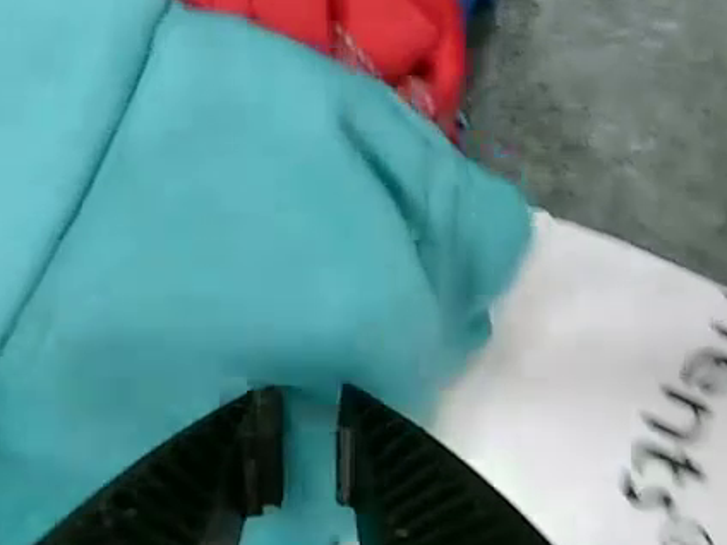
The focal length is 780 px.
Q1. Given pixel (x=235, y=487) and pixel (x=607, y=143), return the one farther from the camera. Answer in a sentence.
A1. Of the two, pixel (x=235, y=487) and pixel (x=607, y=143), the farther is pixel (x=607, y=143).

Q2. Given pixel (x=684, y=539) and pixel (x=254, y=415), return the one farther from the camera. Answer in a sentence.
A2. Of the two, pixel (x=684, y=539) and pixel (x=254, y=415), the farther is pixel (x=684, y=539).

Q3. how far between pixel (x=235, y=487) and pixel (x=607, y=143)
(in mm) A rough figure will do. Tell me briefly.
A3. Straight-line distance, pixel (x=235, y=487) to pixel (x=607, y=143): 137 millimetres.

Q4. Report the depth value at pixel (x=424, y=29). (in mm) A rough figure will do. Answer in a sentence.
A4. The camera is separated from pixel (x=424, y=29) by 183 millimetres.

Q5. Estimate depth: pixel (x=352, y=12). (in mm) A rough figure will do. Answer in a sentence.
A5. The distance from the camera to pixel (x=352, y=12) is 183 millimetres.

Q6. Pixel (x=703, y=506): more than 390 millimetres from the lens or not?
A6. No

